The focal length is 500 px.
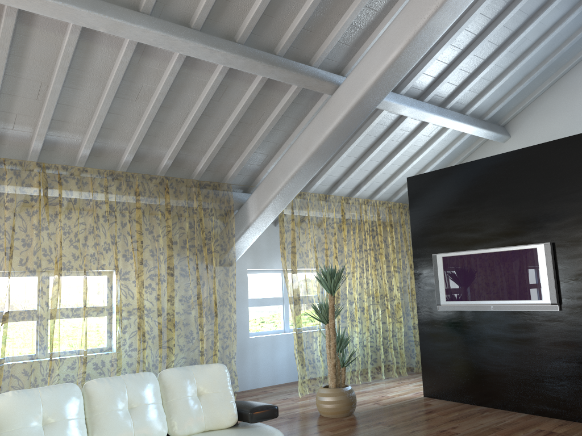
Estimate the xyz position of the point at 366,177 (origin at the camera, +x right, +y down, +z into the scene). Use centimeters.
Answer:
(107, -57, 713)

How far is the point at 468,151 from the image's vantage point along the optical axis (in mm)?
7347

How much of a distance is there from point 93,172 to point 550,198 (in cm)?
864

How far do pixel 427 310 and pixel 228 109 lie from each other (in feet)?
10.5

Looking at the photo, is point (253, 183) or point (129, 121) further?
point (253, 183)

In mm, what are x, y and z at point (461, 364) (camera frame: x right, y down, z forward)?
(1851, 1591, 5481)

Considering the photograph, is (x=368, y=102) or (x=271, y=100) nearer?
(x=368, y=102)

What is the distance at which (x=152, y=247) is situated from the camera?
1054cm

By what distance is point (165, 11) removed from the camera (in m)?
3.96

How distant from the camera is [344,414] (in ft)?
16.6

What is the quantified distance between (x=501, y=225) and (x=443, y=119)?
154cm

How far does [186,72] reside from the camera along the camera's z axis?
453 centimetres

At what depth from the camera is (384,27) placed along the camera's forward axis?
4.75m

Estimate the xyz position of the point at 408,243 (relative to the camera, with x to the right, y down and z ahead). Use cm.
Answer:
(356, 76, 1520)

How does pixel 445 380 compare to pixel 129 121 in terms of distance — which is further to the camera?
pixel 445 380

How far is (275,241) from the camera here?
7.34 m

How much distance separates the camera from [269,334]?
23.6 feet

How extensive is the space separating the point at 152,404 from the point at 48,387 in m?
0.61

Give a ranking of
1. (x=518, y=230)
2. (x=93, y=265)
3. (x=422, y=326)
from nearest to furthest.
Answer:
(x=518, y=230), (x=422, y=326), (x=93, y=265)

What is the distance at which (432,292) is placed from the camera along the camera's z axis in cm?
582

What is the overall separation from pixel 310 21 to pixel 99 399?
3.46 metres

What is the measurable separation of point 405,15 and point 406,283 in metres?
11.2

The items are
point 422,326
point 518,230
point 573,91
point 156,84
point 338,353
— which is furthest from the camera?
point 573,91
